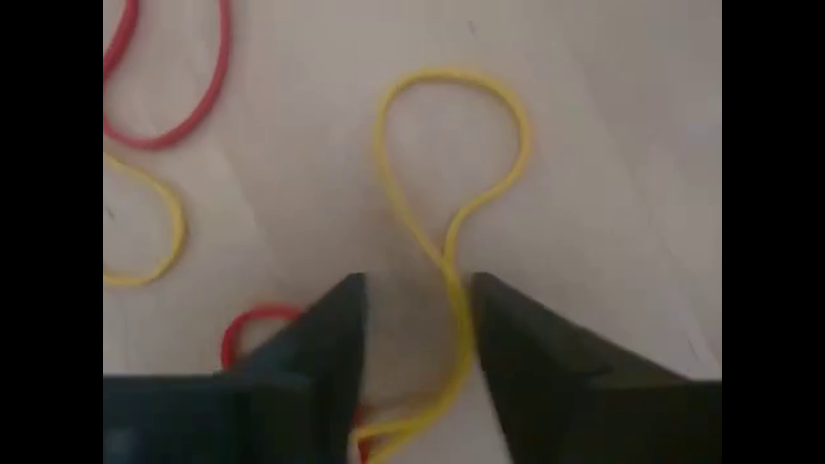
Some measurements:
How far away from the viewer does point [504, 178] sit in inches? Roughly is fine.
~3 inches
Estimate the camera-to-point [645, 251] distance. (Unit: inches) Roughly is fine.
~4 inches
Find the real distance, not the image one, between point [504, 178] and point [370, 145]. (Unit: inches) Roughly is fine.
~1 inch
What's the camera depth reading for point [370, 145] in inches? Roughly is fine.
~3 inches
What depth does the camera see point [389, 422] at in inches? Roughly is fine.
~3 inches
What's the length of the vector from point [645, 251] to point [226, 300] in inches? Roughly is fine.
~3 inches
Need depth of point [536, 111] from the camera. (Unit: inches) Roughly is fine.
~3 inches
